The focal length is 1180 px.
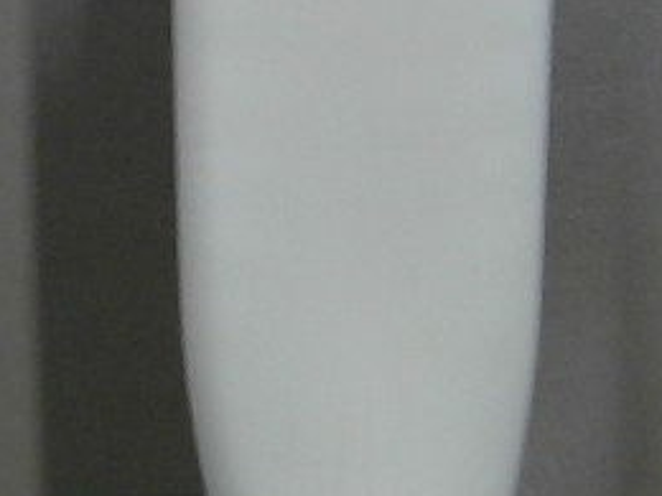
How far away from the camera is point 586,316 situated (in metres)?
0.218

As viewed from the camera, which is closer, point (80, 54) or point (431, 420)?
point (431, 420)

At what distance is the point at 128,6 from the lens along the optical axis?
0.204m

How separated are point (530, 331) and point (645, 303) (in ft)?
0.356

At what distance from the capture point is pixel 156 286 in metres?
0.211

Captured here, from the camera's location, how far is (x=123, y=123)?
0.207 meters

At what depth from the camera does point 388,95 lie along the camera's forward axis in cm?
10.8

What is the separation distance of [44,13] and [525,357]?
0.122 metres

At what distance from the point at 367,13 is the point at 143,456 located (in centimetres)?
12.9

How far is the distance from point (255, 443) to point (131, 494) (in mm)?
112

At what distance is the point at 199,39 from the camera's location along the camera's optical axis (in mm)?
108

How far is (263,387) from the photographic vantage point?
0.110 m

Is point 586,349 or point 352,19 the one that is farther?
point 586,349

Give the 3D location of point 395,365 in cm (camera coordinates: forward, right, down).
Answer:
(11.1, 0.6, 1.1)

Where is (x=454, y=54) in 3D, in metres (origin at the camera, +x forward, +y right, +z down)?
(0.108, 0.011, -0.018)

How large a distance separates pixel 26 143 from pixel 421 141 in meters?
0.116

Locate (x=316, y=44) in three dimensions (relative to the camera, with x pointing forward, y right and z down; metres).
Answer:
(0.106, -0.001, -0.019)

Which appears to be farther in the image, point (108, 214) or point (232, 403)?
point (108, 214)

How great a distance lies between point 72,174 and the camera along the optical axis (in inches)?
8.16

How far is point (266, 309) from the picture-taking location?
0.358 feet

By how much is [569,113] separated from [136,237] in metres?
0.081
